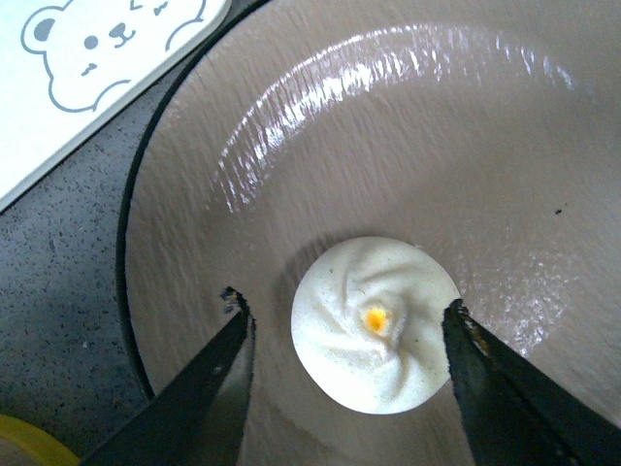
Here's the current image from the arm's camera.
Question: Estimate the camera's range to point (351, 251).
A) 5.0 inches B) 2.4 inches
Answer: A

Question: Between point (340, 281) and point (184, 181), which is further from where the shot was taken?
A) point (340, 281) B) point (184, 181)
Answer: B

Question: Judging by depth only, is point (346, 306) nearer to the viewer than point (178, 116)?
A) Yes B) No
Answer: A

